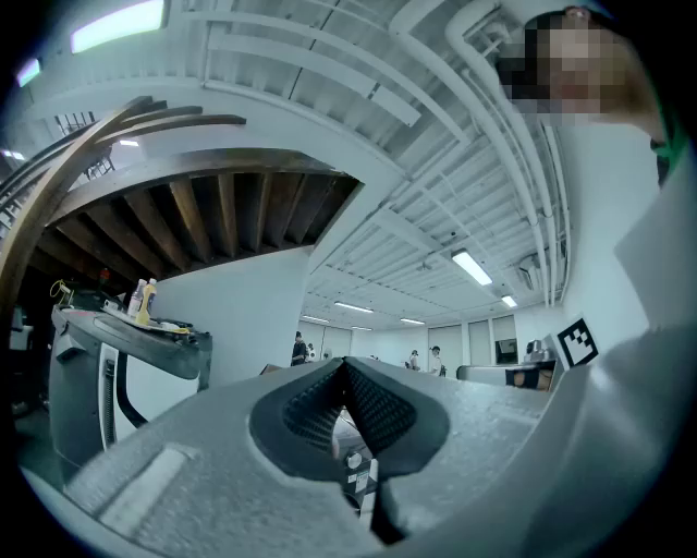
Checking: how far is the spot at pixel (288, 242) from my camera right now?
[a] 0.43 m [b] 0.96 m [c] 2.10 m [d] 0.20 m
c
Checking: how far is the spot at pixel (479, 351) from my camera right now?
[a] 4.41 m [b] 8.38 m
a
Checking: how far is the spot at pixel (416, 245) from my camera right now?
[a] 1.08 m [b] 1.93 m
b
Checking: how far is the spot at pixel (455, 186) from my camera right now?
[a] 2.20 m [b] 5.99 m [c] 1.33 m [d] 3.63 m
c
